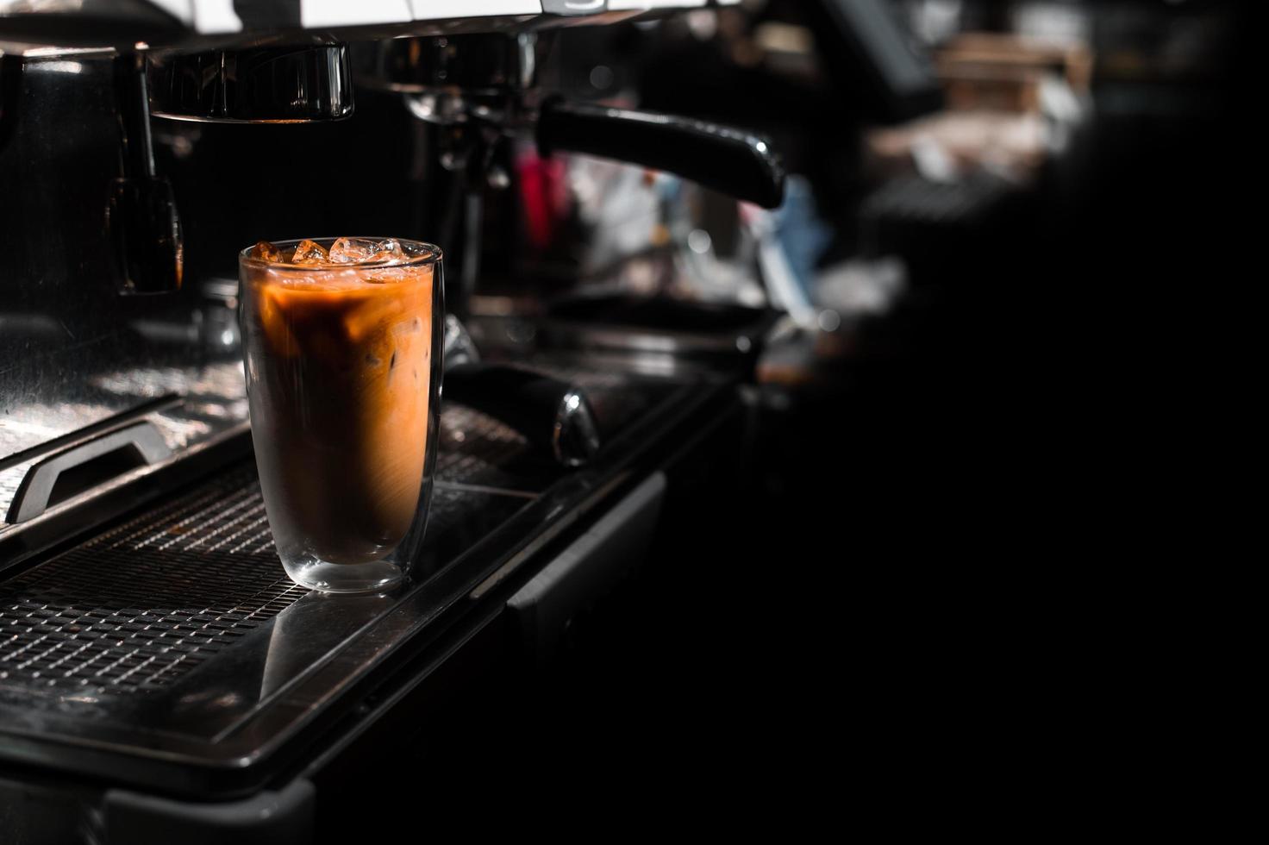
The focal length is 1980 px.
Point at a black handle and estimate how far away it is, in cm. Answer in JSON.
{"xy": [668, 147], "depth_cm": 98.0}
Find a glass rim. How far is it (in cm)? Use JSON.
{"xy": [325, 268], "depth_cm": 75.6}
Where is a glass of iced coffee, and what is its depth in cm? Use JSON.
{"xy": [343, 403], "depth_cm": 76.8}
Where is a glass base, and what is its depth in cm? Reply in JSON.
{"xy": [344, 575], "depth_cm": 80.0}
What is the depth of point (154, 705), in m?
0.698
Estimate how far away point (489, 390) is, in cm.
100.6
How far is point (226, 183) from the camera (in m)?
0.990
